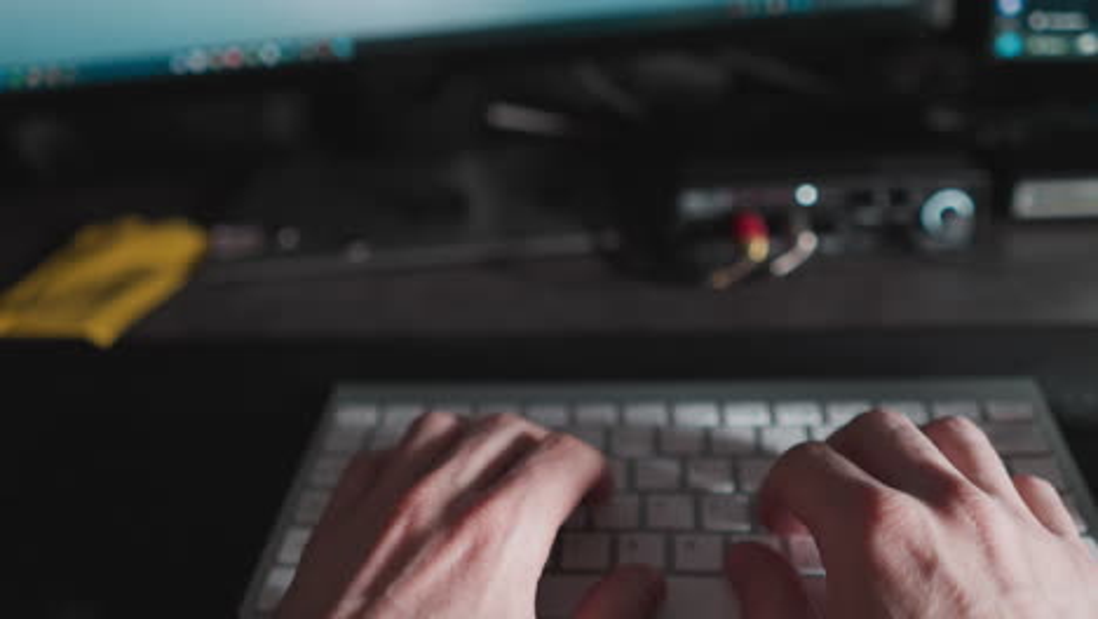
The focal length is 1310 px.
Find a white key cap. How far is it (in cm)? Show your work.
Position in the image: (1017, 439)
Opposite edges: (984, 430), (1047, 446)
Size in the image = √((1047 − 984)² + (446 − 430)²) = 65 px
True size ≈ 2.4 cm
Depth = focal length × true size / size in the image = 1310 × 2.4 / 65 = 48.4 cm
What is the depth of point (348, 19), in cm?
60.3
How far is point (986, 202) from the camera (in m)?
0.597
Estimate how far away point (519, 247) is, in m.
0.639
